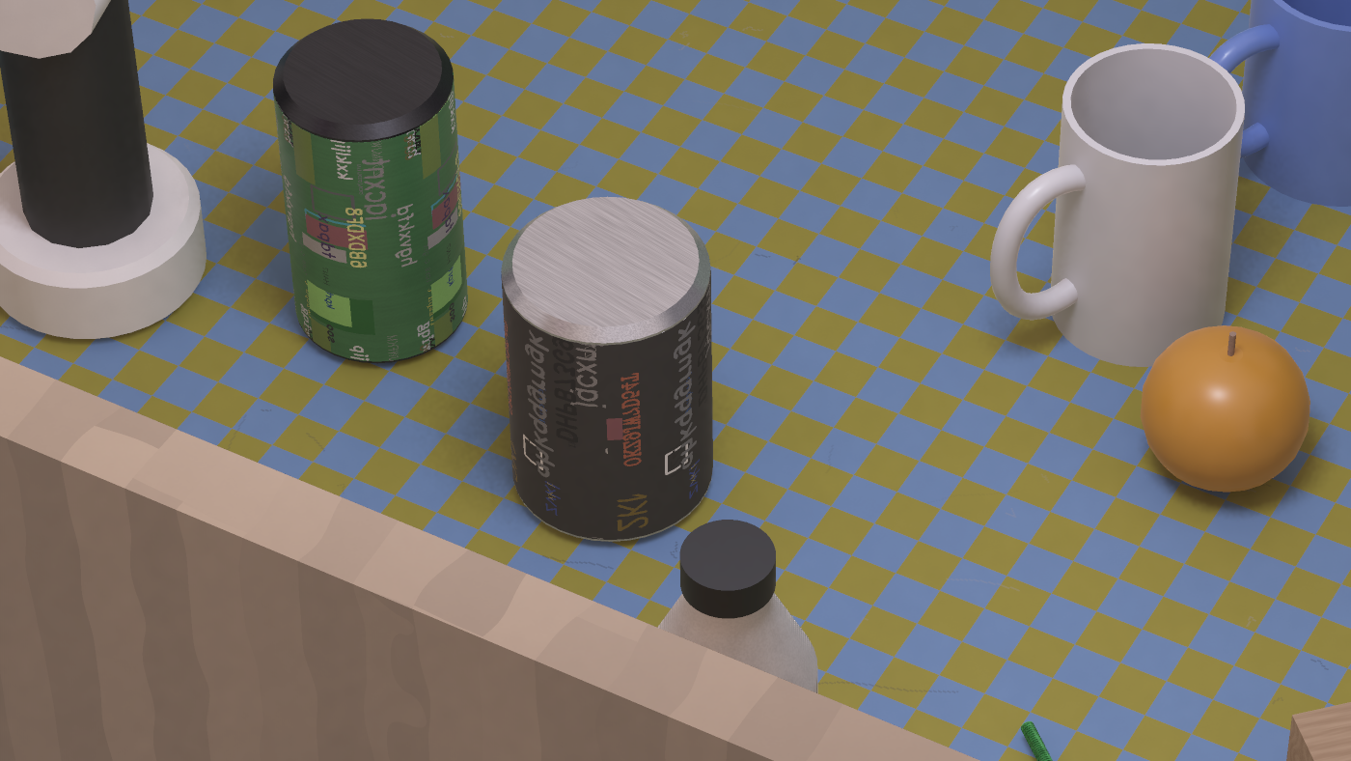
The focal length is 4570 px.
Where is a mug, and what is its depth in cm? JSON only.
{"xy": [1134, 205], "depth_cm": 166.6}
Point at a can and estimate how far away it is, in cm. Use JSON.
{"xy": [609, 367], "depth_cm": 159.5}
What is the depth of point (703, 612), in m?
1.422
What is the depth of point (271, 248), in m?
1.776
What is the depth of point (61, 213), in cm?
171.6
